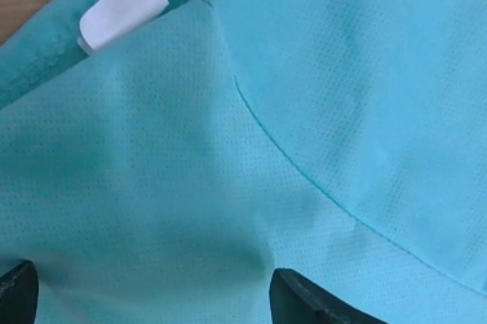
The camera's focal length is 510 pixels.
The cloth at (346, 110) stays put; if you carried the white label there, would you move it right or left across the image? Right.
For reaching the cloth at (346, 110), does the white label go up or down in the picture? Down.
